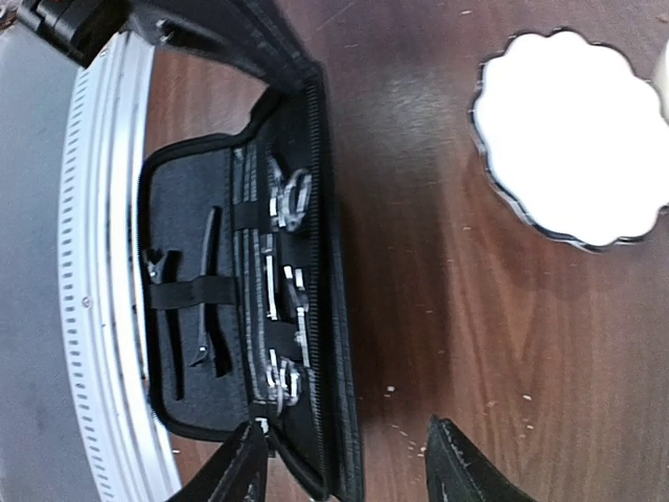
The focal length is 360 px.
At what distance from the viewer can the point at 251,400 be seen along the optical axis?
0.22m

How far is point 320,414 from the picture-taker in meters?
0.14

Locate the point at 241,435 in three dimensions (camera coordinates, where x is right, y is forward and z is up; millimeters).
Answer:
(-26, 83, -49)

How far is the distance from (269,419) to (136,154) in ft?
0.81

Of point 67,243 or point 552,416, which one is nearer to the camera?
point 552,416

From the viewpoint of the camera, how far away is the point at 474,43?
0.716 ft

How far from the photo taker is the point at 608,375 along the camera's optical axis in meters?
0.18

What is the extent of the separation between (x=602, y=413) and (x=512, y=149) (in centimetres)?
18.7

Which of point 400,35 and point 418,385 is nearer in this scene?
point 418,385

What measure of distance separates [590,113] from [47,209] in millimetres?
490

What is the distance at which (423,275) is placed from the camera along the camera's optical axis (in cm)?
21.4

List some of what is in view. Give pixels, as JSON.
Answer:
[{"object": "elastic band", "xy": [187, 291]}]

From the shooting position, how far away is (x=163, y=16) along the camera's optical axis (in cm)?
8.8

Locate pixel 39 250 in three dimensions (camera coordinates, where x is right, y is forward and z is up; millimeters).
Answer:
(-336, 297, -2)

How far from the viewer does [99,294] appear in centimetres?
27.0

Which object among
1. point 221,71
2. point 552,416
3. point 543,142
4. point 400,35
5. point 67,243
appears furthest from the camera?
point 67,243

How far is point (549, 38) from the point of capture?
165 mm

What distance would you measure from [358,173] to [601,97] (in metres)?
0.17
